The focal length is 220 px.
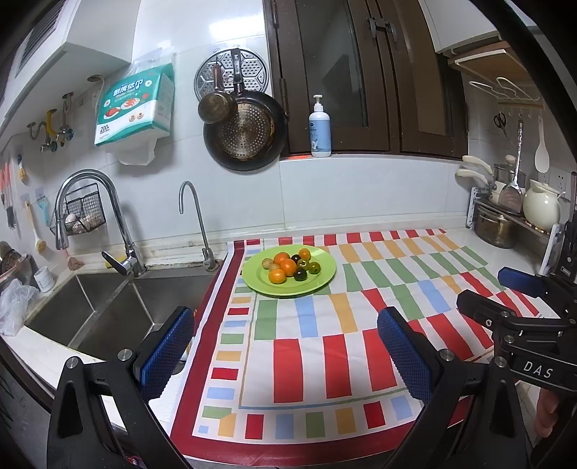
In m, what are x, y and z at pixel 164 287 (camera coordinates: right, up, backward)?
(-0.364, -0.126, -0.584)

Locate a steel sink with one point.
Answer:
(108, 307)

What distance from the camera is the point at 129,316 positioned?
1.778ft

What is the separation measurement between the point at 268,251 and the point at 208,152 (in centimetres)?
32.5

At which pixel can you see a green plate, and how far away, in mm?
(321, 280), 458 mm

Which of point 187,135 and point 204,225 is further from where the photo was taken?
point 204,225

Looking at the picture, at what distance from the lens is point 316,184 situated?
61.1 centimetres

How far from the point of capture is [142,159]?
19.85 inches

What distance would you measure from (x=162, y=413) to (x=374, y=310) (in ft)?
1.280

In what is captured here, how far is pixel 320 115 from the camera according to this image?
530 millimetres

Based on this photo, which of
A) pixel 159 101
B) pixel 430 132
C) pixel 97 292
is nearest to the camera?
pixel 159 101

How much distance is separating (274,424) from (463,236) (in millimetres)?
778

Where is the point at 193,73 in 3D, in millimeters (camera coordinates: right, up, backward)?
(-263, 487, -447)

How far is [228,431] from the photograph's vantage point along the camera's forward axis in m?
0.194

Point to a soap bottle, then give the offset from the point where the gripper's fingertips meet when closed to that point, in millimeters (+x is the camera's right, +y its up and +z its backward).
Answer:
[320,128], offset (95, 355, -415)

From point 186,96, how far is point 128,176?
317mm

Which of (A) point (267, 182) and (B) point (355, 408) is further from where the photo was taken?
(A) point (267, 182)

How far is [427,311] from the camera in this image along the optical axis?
343 millimetres

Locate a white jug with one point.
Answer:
(541, 209)

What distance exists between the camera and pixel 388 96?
1.788 ft

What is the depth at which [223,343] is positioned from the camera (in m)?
0.336
